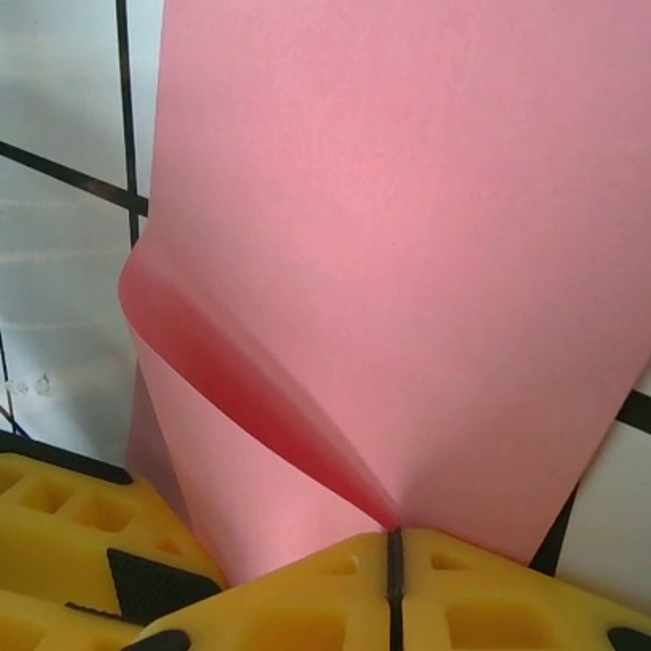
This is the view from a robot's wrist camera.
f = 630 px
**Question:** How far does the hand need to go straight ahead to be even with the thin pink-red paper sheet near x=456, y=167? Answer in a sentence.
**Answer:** That'd be 0.007 m.

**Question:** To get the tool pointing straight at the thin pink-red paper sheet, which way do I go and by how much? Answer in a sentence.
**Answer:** Shift it 0.006 m right and 0.057 m up.

